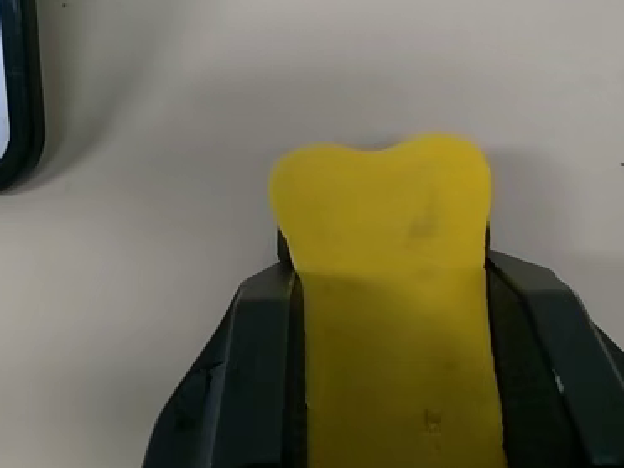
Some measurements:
- Say whether the surface at column 577, row 69 sits closer to the lens than the surface at column 264, row 408 does. Write 1 for yes and 0 for no.
- 0
- Calculate the distance from the surface at column 561, row 46 to the surface at column 351, row 158.
- 41 millimeters.
- Give me the depth of the surface at column 561, row 46.
- 106 millimeters.
- If you stretched a string from the surface at column 94, row 173 straight to the surface at column 577, row 69, how long would it be?
- 82 millimeters.
- Find the depth of the surface at column 623, row 56.
- 105 millimeters.
- So how far away from us is the surface at column 225, row 31 in this picture?
- 107 millimeters.
